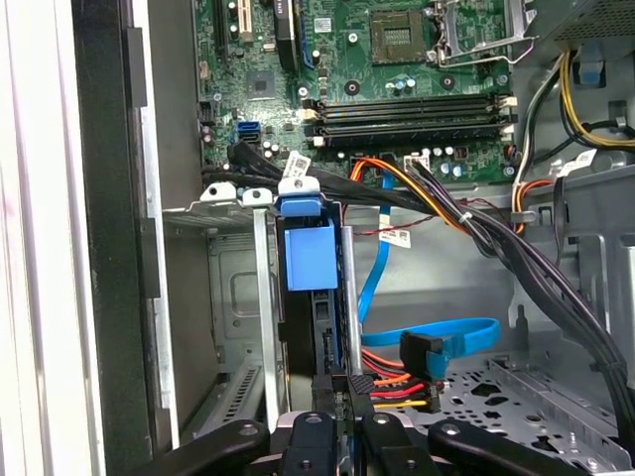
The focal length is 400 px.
**From the camera, how far is the blue-framed silver disk located at (311, 255), in cm?**
17 cm.

**From the camera, how far is the point at (64, 306), in cm?**
32 cm.

**From the camera, how far is the point at (287, 129), in cm?**
30 cm.

**From the camera, how far is the point at (154, 166), in cm?**
16 cm.

**From the camera, how far is the point at (602, 42), in cm?**
28 cm.

**From the camera, how far is the point at (109, 232), in cm?**
15 cm.

**The point at (287, 181) is how far from the camera, in cm?**
17 cm.

**what is distance between the point at (64, 306) and the blue-framed silver disk located at (311, 255)
(Unit: cm)**
26 cm.

